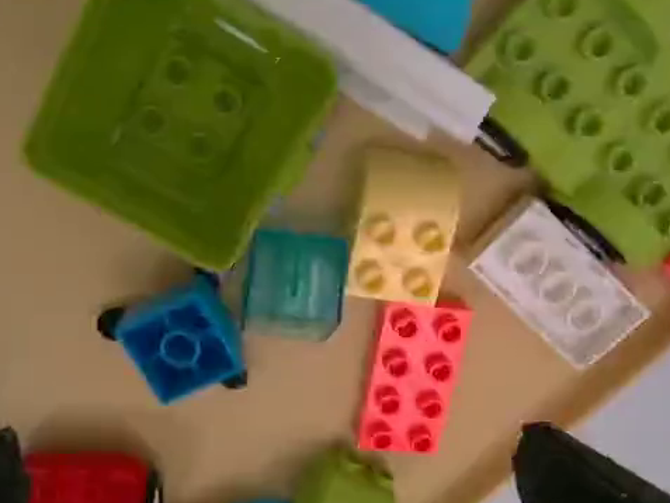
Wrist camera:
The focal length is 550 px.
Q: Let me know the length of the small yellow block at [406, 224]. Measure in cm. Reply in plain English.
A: Taking its longest dimension, the small yellow block at [406, 224] measures about 5.1 centimetres.
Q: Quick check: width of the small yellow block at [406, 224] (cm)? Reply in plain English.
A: To fit around the small yellow block at [406, 224], the fingers should spread 3.2 centimetres.
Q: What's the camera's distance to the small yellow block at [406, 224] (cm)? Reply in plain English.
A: From the look of it, the small yellow block at [406, 224] is 18.0 centimetres from the camera.
